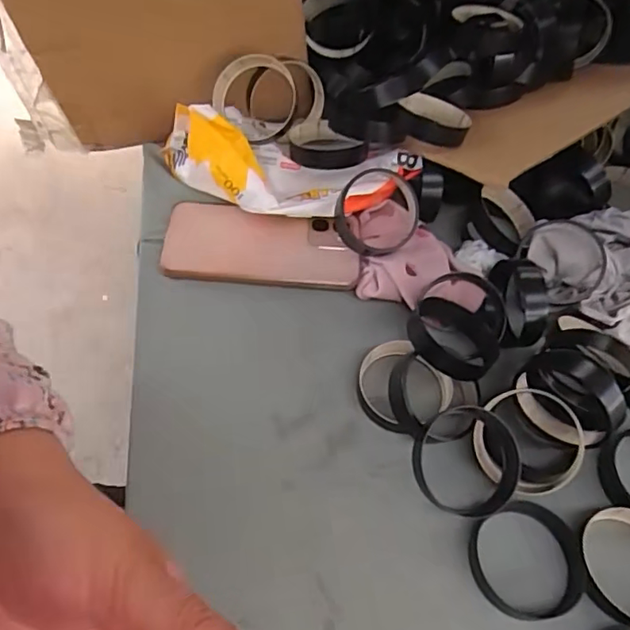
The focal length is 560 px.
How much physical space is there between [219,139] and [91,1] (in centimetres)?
22.6

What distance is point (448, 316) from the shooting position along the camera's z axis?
43.9 centimetres

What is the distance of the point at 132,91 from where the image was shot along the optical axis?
2.142ft

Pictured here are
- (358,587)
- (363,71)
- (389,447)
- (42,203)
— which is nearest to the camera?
(358,587)

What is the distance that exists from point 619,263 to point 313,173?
270 millimetres

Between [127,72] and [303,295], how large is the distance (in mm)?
366

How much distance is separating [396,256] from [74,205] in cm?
100.9

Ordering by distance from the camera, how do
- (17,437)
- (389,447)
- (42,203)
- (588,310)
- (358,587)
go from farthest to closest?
1. (42,203)
2. (588,310)
3. (389,447)
4. (358,587)
5. (17,437)

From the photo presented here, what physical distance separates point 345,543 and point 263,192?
0.882ft

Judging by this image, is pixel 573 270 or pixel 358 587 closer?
pixel 358 587

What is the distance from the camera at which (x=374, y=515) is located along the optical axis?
378mm

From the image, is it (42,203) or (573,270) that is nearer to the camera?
(573,270)

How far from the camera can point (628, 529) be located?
0.379 meters

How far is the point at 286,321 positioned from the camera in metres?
0.455

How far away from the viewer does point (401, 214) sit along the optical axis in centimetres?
49.3

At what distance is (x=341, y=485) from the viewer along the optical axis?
15.11 inches

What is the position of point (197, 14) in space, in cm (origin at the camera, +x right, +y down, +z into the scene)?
(-11.4, -29.3, 54.2)

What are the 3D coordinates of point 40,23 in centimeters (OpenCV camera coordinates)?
(-28.7, -30.5, 58.0)

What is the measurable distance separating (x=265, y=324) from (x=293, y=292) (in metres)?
0.037

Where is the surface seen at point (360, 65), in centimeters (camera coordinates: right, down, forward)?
(4.2, -22.8, 50.7)

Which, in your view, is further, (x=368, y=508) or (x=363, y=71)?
(x=363, y=71)

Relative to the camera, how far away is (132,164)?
3.871ft

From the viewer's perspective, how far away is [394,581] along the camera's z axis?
0.359 meters
